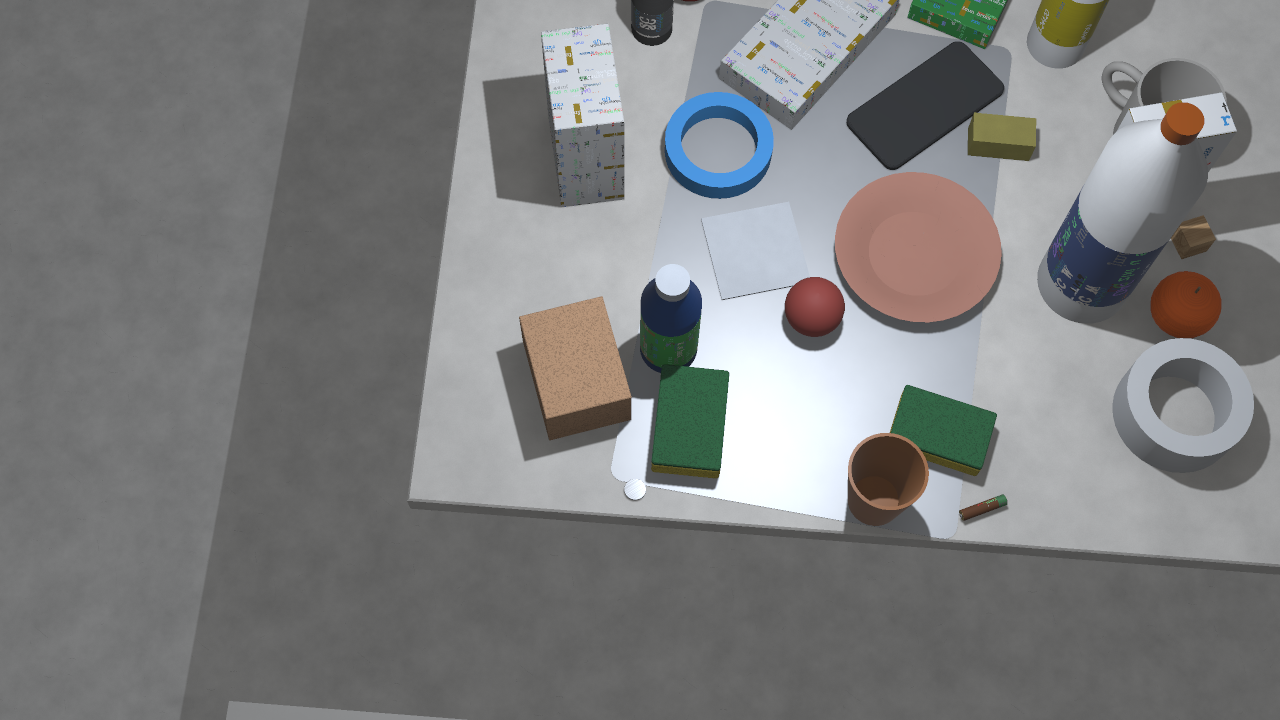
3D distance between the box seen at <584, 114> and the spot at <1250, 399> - 2.2 ft.
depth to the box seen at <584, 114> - 4.8 ft.
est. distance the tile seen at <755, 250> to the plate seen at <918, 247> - 0.5 ft.
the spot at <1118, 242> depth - 4.6 ft.
